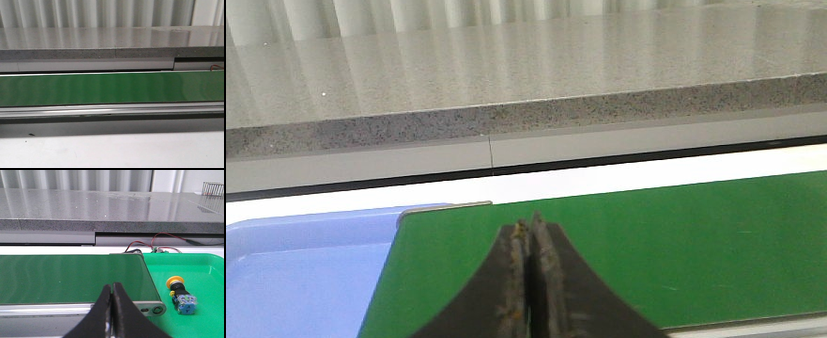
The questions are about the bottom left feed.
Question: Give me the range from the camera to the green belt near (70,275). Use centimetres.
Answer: 31.7 centimetres

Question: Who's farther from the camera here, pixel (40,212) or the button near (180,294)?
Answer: pixel (40,212)

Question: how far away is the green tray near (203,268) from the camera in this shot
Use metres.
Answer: 0.464 metres

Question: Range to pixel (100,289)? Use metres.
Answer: 0.286 metres

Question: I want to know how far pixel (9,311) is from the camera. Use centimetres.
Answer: 25.2 centimetres

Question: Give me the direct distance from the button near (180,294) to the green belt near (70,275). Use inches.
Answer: 8.4 inches

